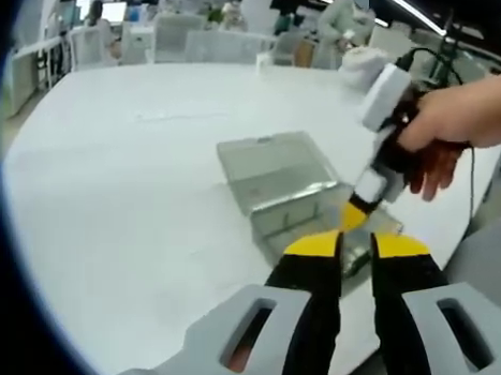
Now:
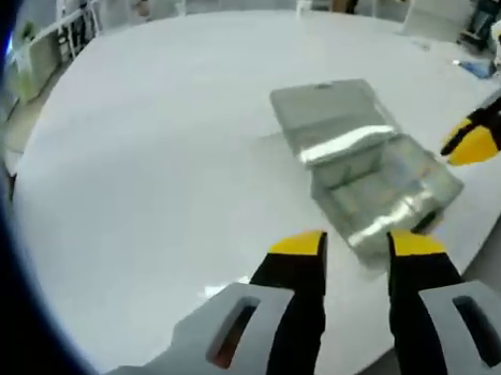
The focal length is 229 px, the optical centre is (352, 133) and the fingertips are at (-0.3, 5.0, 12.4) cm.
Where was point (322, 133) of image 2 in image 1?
[263, 183]
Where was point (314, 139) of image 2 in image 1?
[256, 189]
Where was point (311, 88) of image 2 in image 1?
[254, 141]
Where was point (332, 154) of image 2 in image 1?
[272, 202]
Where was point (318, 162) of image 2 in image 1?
[256, 209]
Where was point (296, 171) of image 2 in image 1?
[238, 219]
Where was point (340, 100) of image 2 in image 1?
[281, 151]
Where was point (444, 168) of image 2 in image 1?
[385, 212]
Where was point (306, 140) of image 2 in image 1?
[248, 190]
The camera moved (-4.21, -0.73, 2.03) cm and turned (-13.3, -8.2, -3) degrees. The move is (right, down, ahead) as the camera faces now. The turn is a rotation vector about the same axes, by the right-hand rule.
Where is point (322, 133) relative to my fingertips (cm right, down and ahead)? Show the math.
Match in image 1: (263, 183)
Lens distortion: too large to triangulate
Estimated depth ≈ 28.6 cm
Right of the camera = (x − centre x) × depth ÷ focal length = (322 − 352) × 28.6 ÷ 229 = -3.7 cm
Down from the camera = (y − centre y) × depth ÷ focal length = (133 − 133) × 28.6 ÷ 229 = 0.0 cm
From the fingertips = (right, down, depth) − fingertips = (-3.7, 0.0, 28.6) − (-0.3, 5.0, 12.4) = (-3.4, -5.0, 16.2) cm
Between the fingers? no
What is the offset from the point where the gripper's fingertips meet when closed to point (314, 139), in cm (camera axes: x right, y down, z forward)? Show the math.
Match in image 1: (256, 189)
Lens distortion: too large to triangulate
Estimated depth ≈ 27.5 cm
Right of the camera = (x − centre x) × depth ÷ focal length = (314 − 352) × 27.5 ÷ 229 = -4.6 cm
Down from the camera = (y − centre y) × depth ÷ focal length = (139 − 133) × 27.5 ÷ 229 = 0.7 cm
From the fingertips = (right, down, depth) − fingertips = (-4.6, 0.7, 27.5) − (-0.3, 5.0, 12.4) = (-4.3, -4.3, 15.1) cm
Between the fingers? no
